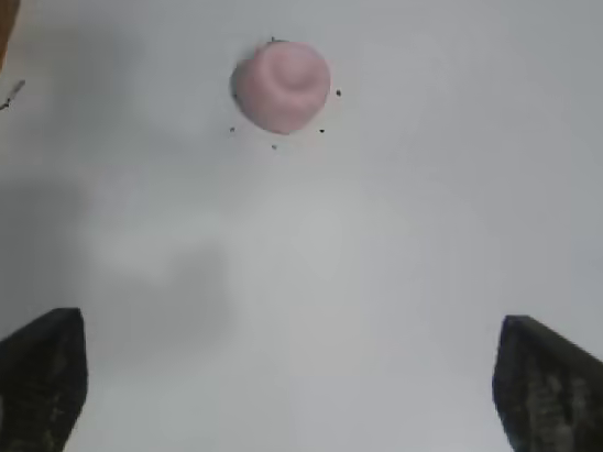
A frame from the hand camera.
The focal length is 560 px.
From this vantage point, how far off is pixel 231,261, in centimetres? around 37.2 centimetres
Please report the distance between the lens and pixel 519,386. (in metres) around 0.113 metres
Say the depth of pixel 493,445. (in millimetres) around 341 millimetres
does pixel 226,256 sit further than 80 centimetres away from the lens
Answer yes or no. no
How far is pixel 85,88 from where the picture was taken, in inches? around 16.2 inches
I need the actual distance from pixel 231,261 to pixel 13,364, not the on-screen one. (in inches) around 11.0 inches
